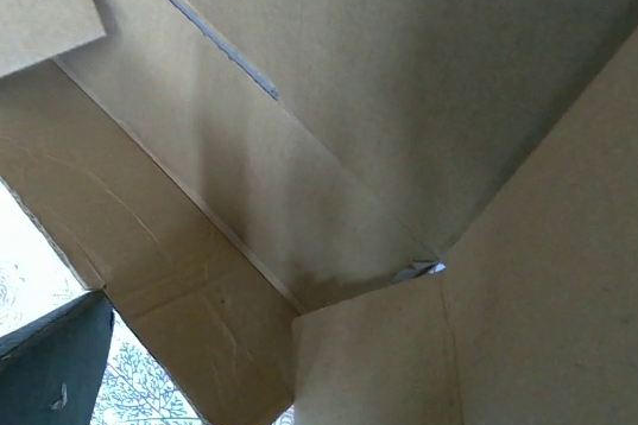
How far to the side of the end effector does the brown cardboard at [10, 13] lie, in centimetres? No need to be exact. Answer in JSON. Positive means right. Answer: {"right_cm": -8}
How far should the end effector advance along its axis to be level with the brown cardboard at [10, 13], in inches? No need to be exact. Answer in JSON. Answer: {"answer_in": 3}
